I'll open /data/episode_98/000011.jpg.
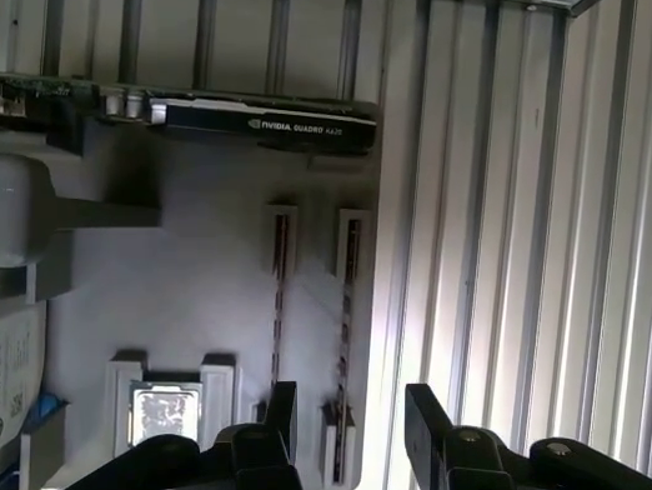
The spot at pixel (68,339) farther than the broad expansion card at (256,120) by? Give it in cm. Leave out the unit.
6.7
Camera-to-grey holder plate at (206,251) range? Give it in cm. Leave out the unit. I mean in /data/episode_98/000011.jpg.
25.9
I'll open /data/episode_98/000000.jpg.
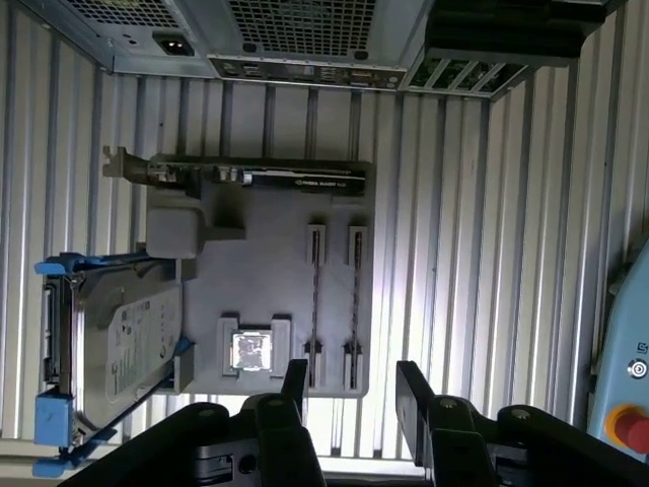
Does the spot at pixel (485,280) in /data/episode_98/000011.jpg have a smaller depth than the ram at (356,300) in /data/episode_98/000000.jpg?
yep
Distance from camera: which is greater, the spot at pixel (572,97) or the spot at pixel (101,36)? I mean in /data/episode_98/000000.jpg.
spot at pixel (572,97)
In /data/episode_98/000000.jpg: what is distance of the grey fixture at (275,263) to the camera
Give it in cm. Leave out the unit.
35.9
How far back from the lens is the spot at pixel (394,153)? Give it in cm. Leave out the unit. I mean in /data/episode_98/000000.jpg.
36.3
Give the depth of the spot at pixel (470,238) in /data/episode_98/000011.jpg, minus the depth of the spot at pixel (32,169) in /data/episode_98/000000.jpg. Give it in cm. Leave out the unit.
-8.2
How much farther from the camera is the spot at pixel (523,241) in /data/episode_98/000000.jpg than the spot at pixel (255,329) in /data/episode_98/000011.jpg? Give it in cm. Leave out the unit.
10.4
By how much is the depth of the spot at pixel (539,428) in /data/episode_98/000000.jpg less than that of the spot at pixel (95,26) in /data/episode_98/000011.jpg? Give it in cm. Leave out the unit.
15.7
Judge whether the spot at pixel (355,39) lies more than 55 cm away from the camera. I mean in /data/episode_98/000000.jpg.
nope
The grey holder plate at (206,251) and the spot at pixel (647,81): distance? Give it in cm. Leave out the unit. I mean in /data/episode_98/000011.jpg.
27.0
